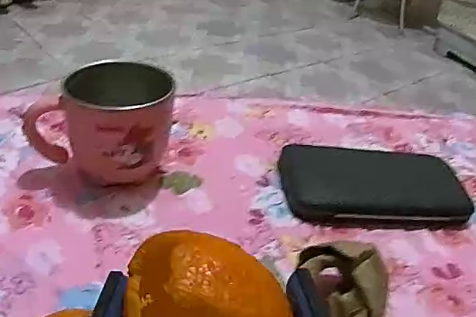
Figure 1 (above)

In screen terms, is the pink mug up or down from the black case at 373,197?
Up
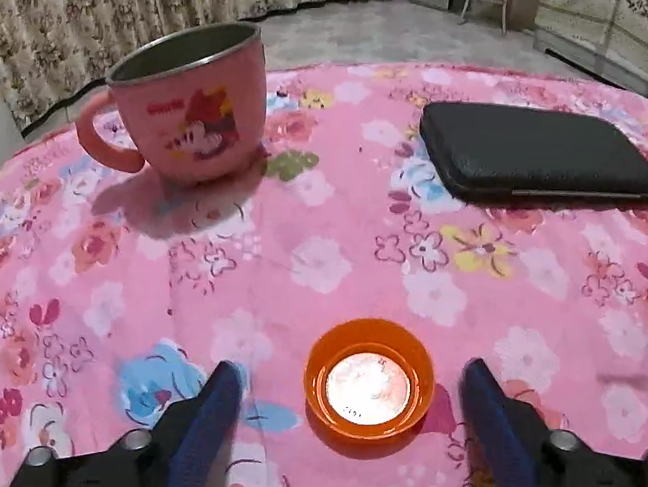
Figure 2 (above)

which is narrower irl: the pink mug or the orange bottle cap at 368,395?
The orange bottle cap
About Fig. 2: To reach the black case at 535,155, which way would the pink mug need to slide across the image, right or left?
Right
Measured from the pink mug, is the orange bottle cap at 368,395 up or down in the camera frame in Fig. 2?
Down
